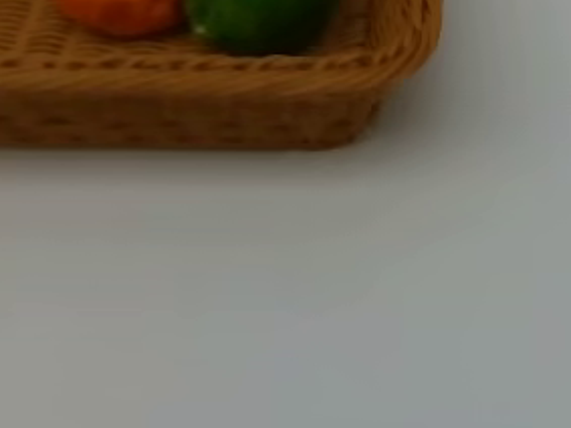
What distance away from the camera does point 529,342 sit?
18.40 inches

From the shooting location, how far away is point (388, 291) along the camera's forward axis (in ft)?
1.610

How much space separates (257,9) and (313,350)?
0.515 feet

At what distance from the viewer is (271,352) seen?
18.70 inches

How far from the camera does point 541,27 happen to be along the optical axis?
1.967ft

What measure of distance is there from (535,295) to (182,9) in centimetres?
21.9

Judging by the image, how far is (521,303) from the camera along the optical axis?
0.481m

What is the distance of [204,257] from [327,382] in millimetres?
83

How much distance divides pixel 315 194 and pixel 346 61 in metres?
0.066

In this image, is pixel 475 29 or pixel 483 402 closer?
pixel 483 402

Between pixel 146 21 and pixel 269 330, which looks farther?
pixel 146 21

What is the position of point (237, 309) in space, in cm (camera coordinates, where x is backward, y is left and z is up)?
(-49.1, 1.9, -3.8)

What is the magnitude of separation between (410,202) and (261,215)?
0.064 m

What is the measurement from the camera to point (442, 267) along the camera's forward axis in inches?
19.59

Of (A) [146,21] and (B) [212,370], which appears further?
(A) [146,21]

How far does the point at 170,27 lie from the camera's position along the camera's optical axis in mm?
593

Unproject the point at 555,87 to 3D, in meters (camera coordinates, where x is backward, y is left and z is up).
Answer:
(-0.568, -0.126, 0.059)

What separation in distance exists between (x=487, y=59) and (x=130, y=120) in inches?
6.84

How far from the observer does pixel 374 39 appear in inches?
22.93

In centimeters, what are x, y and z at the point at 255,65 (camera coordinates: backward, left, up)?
(-49.5, 1.2, 5.9)

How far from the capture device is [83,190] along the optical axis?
0.544 m
